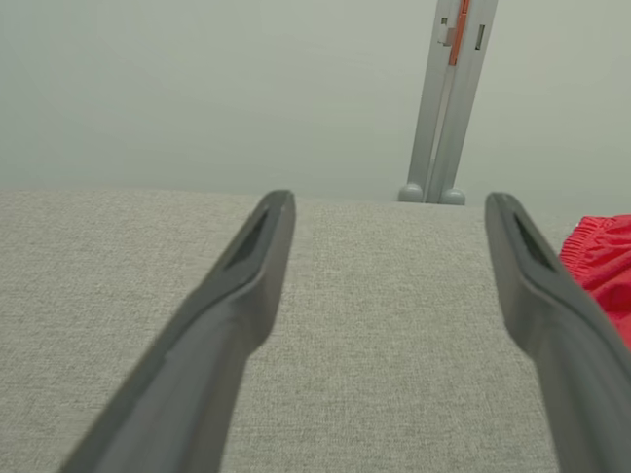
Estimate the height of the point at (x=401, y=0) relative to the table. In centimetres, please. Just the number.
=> 14.2
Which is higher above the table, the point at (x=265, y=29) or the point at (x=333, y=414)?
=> point at (x=265, y=29)
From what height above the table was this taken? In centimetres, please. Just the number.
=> 21.4
